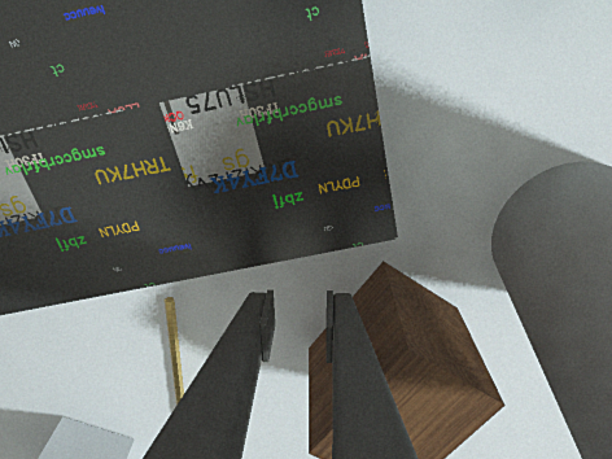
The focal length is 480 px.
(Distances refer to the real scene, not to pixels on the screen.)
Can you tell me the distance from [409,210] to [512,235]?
36 mm

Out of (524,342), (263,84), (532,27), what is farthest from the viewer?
(524,342)

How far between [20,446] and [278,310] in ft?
0.463

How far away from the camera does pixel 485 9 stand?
14.4 centimetres

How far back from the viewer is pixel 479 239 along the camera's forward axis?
0.177 m

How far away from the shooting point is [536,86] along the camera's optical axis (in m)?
0.153

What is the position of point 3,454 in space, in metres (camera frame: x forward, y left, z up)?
(0.226, 0.140, -0.104)

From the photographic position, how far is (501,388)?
0.209 meters

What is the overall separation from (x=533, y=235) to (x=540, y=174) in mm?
33

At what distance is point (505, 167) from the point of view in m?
0.165

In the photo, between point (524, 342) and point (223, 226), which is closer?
point (223, 226)

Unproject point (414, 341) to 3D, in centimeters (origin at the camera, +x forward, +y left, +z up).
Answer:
(14.1, -3.2, -3.3)

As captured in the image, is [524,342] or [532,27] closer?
[532,27]

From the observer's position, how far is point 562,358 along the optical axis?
112 mm

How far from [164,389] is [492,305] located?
5.63 inches

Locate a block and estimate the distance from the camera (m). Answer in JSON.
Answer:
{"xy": [412, 366], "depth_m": 0.137}

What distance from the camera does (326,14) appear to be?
0.113 metres

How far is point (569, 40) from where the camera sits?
0.147m
